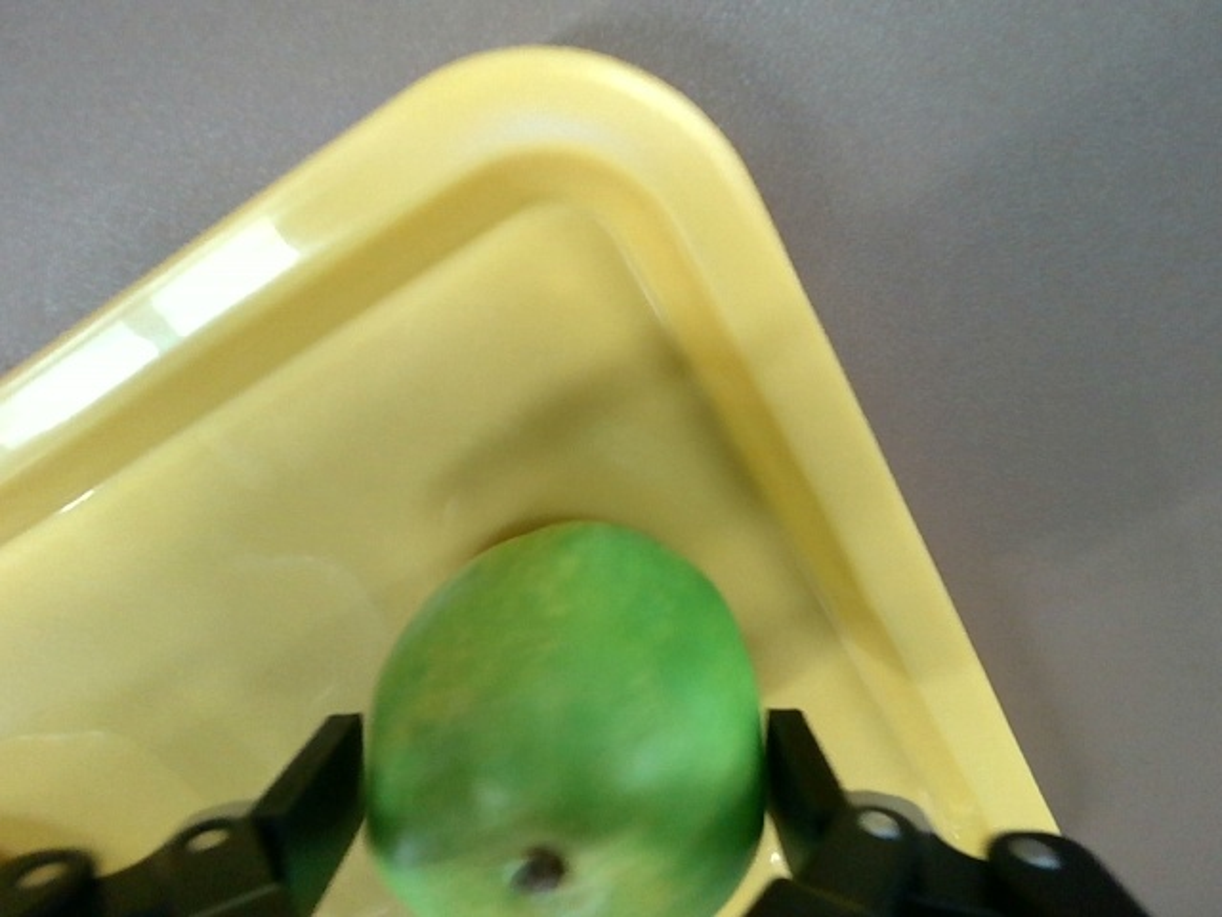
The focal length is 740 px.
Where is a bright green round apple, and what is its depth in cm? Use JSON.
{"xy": [564, 717], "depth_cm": 12.0}
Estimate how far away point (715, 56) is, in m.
0.13
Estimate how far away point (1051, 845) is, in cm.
9.8
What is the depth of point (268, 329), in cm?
13.5
